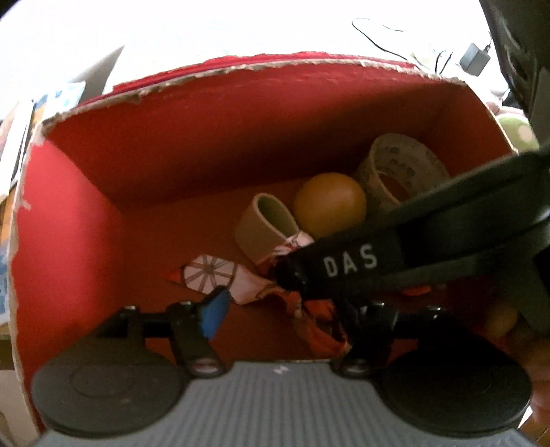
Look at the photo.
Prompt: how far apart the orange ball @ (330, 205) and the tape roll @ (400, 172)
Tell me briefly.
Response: Just about 11.0 cm.

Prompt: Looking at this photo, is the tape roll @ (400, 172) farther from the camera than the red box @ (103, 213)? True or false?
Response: true

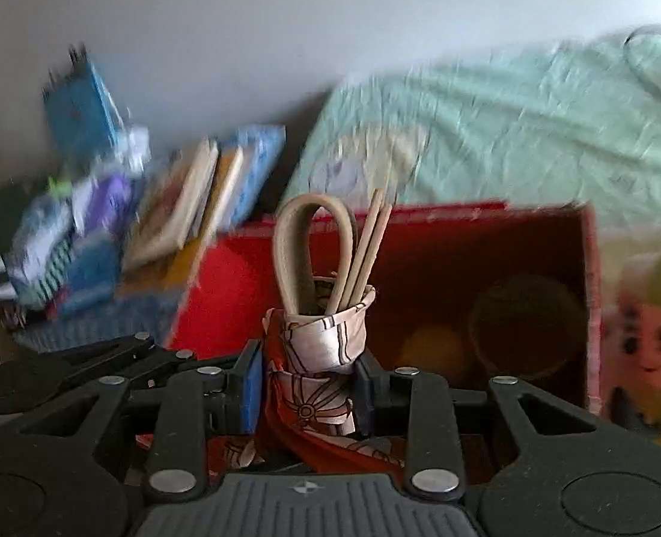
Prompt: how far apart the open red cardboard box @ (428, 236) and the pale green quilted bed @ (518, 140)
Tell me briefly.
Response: Just about 24.0 cm.

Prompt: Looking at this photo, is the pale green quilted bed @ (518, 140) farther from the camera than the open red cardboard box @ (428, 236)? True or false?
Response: true

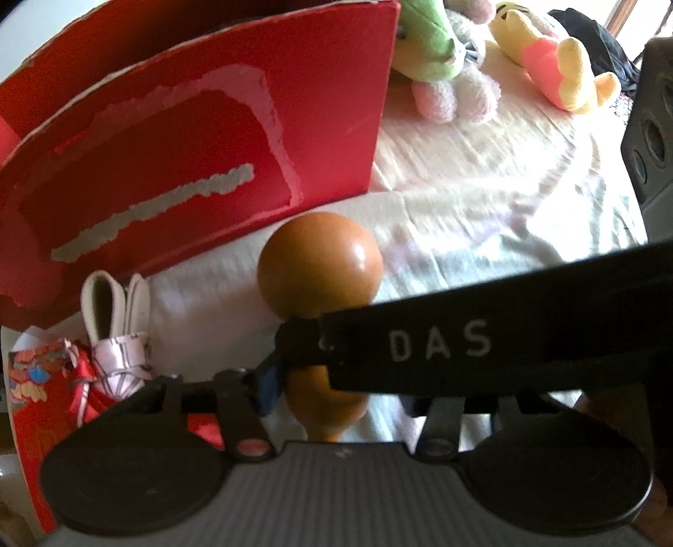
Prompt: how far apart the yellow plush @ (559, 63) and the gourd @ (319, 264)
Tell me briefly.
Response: Just about 28.7 cm.

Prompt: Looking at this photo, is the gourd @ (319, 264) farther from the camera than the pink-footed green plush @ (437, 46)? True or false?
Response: false

